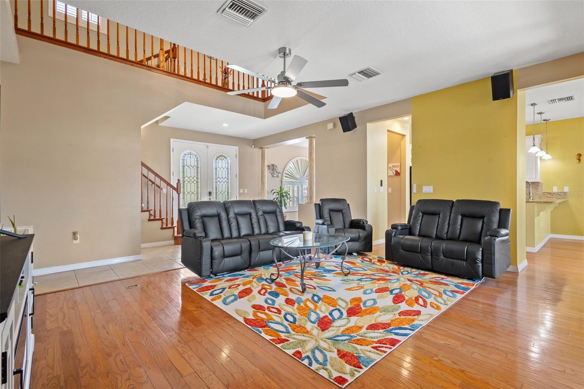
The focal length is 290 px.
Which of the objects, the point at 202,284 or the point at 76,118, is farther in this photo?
the point at 76,118

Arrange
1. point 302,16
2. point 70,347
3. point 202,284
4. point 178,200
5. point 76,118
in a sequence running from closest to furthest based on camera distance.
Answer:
point 70,347, point 302,16, point 202,284, point 76,118, point 178,200

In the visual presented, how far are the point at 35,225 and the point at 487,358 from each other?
5.48m

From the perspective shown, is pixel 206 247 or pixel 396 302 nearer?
pixel 396 302

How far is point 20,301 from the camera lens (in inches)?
60.4

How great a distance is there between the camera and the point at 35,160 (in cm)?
412

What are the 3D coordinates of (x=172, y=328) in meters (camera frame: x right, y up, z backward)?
(-1.03, -1.16, -2.49)

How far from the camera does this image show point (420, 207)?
4.62 meters

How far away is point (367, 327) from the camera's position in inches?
96.8

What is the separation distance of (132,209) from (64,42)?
266 cm

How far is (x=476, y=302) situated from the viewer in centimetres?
301

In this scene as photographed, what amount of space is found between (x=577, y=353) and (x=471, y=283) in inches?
59.0

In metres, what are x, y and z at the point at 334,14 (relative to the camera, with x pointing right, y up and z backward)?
(0.41, 1.72, -2.77)

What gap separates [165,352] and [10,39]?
4.06m

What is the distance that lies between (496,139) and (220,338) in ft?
14.7

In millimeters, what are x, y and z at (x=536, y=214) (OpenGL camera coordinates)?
(4610, -382, -5445)

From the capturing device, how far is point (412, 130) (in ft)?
17.0

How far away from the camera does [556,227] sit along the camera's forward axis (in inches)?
275

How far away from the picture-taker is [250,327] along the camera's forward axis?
2486 mm

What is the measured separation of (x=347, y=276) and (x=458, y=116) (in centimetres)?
309

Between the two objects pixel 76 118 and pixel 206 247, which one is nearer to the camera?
pixel 206 247

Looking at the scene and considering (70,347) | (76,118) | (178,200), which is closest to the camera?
(70,347)

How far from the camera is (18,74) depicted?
3979 mm
